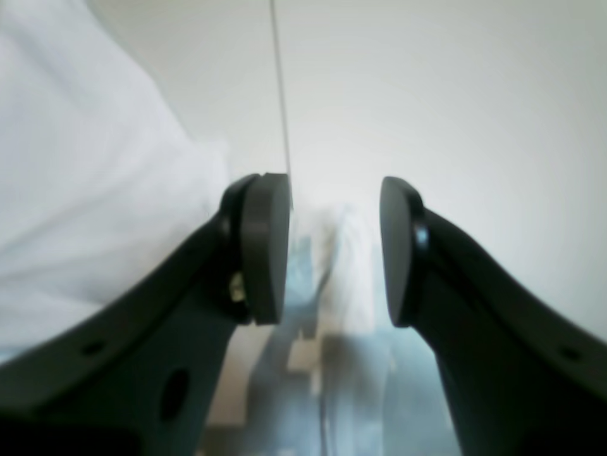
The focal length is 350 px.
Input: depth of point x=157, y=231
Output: approximately 20.3 centimeters
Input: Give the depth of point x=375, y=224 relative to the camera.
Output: approximately 19.2 centimeters
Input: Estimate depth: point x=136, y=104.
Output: approximately 20.6 centimeters
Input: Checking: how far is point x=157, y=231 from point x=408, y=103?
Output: approximately 15.9 centimeters
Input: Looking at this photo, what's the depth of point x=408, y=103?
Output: approximately 19.2 centimeters
